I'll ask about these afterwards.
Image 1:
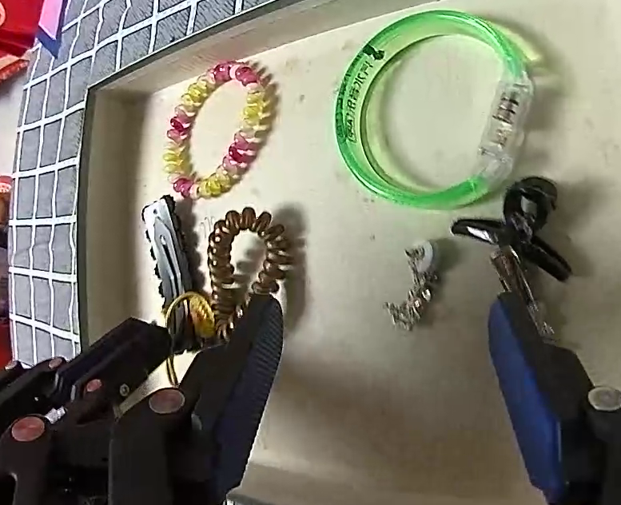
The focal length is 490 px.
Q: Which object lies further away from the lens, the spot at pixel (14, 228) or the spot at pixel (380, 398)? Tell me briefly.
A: The spot at pixel (14, 228), I'd say.
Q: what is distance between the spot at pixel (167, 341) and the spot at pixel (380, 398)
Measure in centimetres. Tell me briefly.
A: Close to 9.7 cm.
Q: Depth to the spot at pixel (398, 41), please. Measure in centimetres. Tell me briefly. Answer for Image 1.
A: About 18.0 cm.
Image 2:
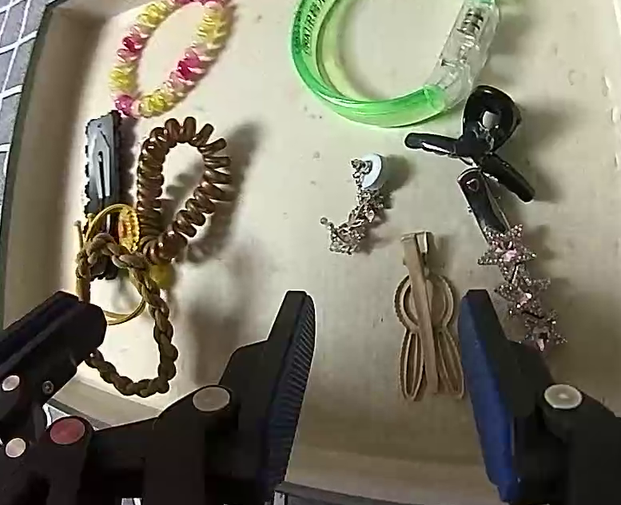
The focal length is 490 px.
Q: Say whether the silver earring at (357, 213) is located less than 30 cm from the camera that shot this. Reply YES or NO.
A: YES.
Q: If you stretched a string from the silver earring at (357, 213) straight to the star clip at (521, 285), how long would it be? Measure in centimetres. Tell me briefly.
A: It comes to 6.0 cm.
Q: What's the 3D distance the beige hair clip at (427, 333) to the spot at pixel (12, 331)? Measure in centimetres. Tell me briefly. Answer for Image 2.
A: My estimate is 14.6 cm.
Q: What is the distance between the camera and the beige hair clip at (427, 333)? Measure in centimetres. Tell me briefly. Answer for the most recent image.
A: It's 15.5 cm away.
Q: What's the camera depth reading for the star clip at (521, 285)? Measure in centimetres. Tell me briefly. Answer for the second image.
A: I'd estimate 14.3 cm.
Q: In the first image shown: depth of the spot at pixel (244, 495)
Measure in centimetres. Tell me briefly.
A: 19.8 cm.
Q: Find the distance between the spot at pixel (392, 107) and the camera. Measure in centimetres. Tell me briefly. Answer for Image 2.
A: Somewhere near 15.1 cm.
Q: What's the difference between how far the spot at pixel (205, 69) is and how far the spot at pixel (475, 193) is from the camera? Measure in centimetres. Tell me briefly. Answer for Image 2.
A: The gap is 6.2 cm.
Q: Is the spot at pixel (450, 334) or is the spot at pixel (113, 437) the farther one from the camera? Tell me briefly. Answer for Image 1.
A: The farther one is the spot at pixel (450, 334).
